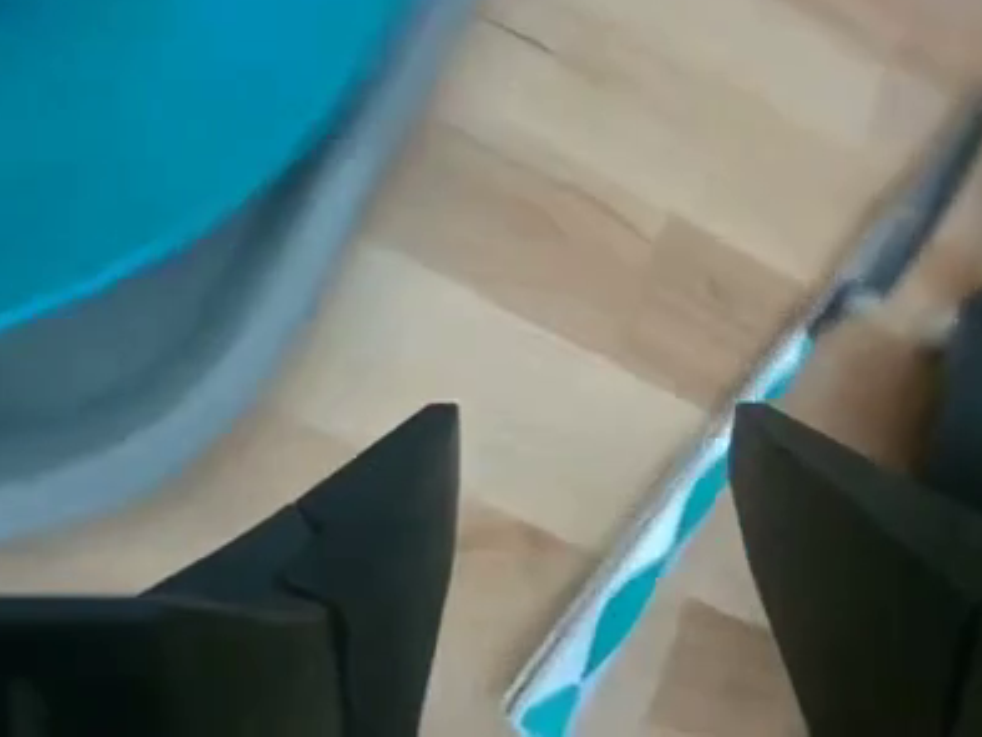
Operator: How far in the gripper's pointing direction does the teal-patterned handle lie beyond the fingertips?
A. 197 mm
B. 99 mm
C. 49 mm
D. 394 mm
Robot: C
